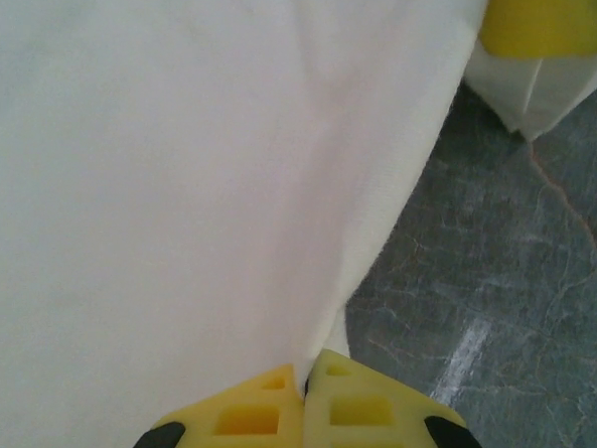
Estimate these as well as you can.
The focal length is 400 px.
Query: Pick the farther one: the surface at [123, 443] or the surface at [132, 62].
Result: The surface at [132, 62].
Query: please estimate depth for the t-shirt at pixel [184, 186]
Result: 14.4 centimetres.
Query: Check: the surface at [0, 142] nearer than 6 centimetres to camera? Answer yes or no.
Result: No.
